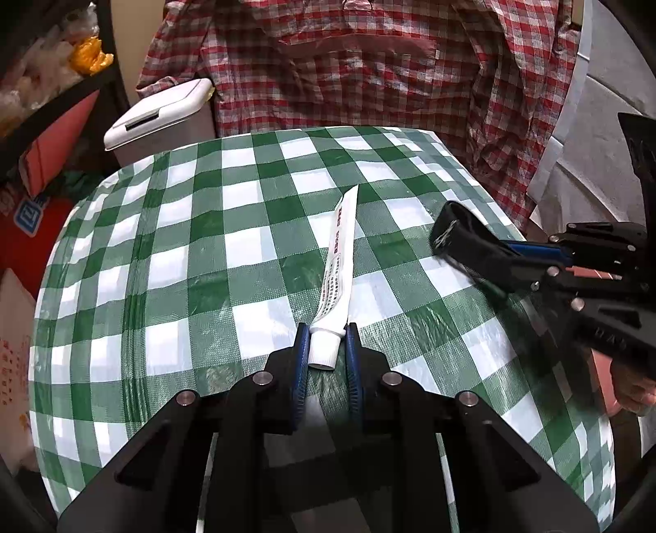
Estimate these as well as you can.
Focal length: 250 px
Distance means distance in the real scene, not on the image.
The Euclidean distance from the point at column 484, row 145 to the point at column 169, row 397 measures 558 mm.
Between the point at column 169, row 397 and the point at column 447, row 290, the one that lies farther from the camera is the point at column 447, row 290.
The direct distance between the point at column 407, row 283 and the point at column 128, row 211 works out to 247 mm.
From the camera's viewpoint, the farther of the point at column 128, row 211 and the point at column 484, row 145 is the point at column 484, row 145.
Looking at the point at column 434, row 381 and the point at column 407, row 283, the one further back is the point at column 407, row 283.
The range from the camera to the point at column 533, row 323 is 132 mm.
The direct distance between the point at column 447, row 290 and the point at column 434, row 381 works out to 59 mm.
